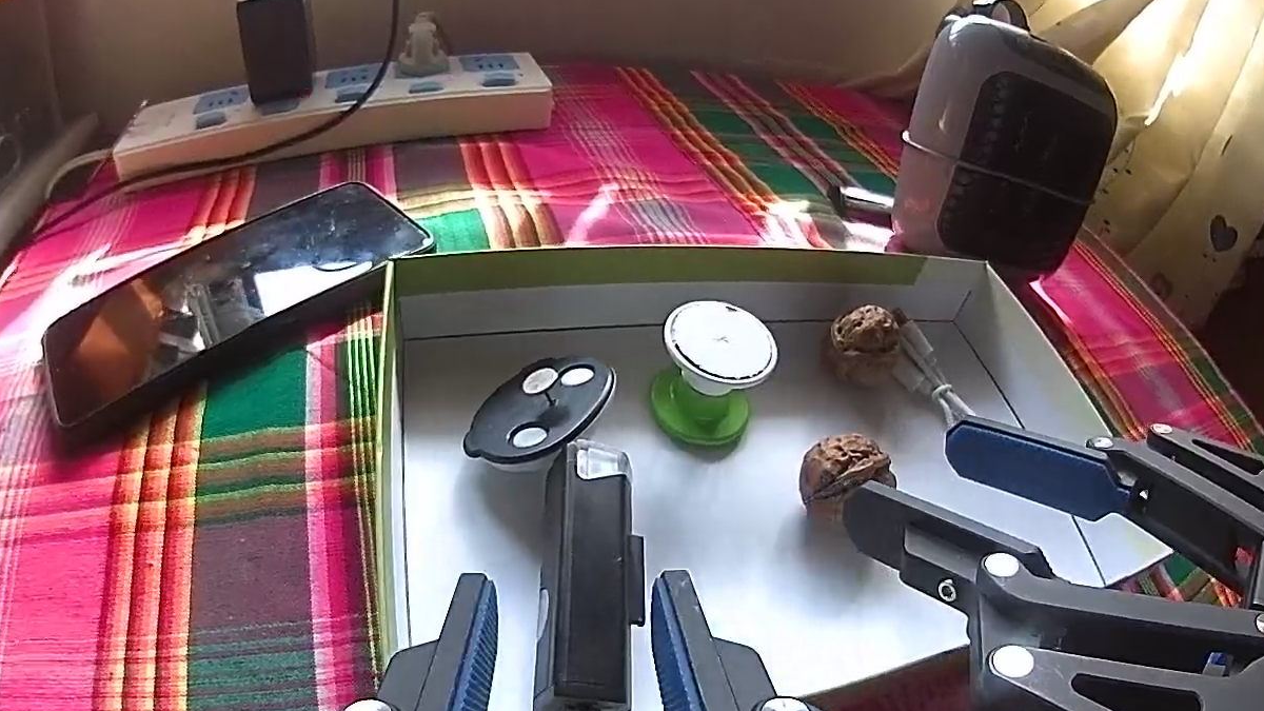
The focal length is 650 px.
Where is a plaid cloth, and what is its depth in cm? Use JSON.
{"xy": [77, 554], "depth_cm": 15.6}
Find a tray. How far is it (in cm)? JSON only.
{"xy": [1009, 322], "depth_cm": 22.3}
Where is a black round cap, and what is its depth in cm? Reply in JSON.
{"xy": [537, 412], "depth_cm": 18.0}
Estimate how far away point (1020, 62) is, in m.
0.206
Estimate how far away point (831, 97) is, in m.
0.460
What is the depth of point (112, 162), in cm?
31.0
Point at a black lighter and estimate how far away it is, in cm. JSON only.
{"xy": [585, 586], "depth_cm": 14.0}
